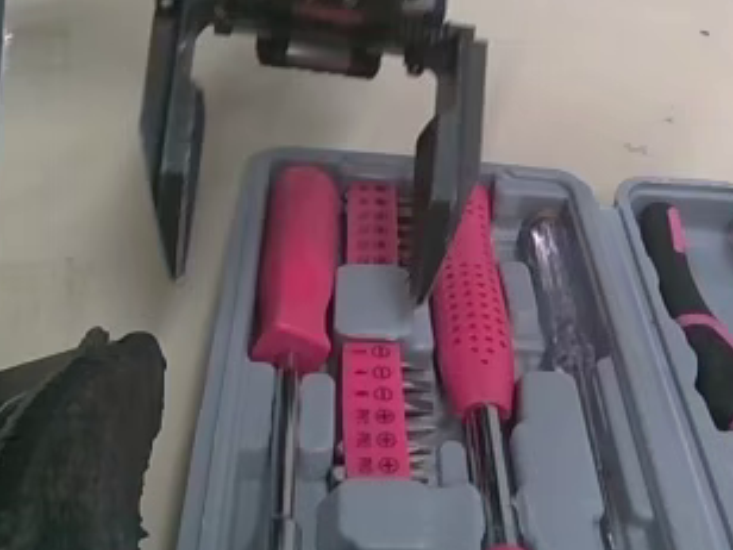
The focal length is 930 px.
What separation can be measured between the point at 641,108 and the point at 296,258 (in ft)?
0.68

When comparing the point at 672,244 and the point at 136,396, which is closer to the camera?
the point at 136,396

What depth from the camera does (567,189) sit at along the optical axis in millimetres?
322

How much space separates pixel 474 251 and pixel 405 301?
3.3 centimetres

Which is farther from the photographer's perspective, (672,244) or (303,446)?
(672,244)

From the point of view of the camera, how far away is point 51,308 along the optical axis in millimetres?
282

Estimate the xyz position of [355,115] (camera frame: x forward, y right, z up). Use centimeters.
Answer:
(37.9, -0.4, 6.4)

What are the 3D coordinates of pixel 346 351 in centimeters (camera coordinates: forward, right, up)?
(26.1, -0.5, -2.1)

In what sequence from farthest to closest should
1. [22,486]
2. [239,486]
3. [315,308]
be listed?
[315,308]
[239,486]
[22,486]

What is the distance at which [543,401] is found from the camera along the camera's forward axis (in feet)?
0.83

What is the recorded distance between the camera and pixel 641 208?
332 millimetres

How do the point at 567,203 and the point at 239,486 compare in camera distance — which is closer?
the point at 239,486

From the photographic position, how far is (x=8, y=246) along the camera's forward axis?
0.30 meters

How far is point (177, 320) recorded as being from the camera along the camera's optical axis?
284 mm

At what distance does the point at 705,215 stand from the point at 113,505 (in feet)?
0.95

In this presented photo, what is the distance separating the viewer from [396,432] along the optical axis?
0.24 m

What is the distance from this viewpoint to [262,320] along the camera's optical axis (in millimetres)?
266

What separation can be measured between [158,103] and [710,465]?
17.2 cm

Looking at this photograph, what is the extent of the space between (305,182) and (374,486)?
11.9 cm

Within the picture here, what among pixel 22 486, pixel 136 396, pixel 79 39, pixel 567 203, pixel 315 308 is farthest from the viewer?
pixel 79 39

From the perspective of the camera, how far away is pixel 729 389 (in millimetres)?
264

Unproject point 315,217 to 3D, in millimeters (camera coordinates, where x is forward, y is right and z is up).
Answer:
(298, -15, 18)

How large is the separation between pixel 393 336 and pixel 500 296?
0.04m
